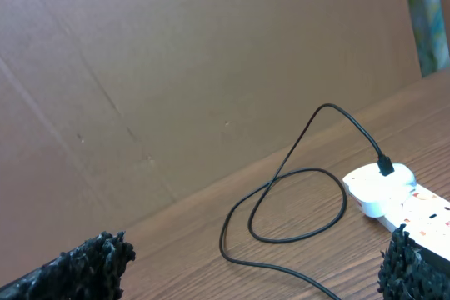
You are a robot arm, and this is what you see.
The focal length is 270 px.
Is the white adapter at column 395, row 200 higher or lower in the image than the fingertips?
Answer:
The white adapter at column 395, row 200 is higher in the image.
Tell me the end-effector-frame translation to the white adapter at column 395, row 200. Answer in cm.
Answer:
Measured from the fingertips in the gripper frame, the white adapter at column 395, row 200 lies 15.2 centimeters to the right, 10.4 centimeters down and 17.6 centimeters forward.
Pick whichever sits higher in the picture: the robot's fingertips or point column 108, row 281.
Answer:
The robot's fingertips are higher in the picture.
